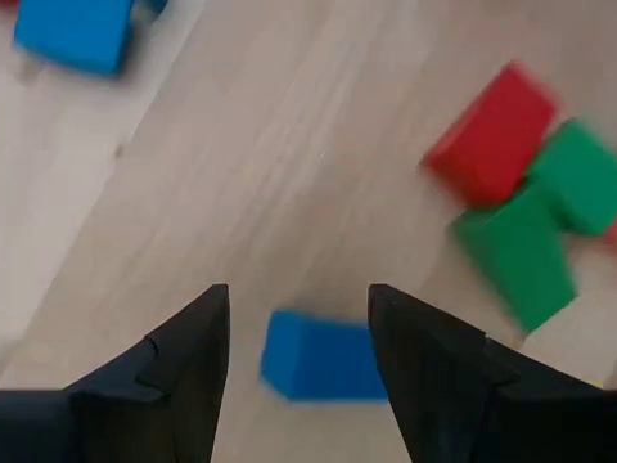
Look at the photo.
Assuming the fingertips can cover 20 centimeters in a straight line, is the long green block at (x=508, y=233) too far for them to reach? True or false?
False.
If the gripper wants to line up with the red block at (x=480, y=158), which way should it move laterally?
right
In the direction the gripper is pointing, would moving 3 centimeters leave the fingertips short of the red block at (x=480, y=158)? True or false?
True.
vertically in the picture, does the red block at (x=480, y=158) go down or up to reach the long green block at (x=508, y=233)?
down
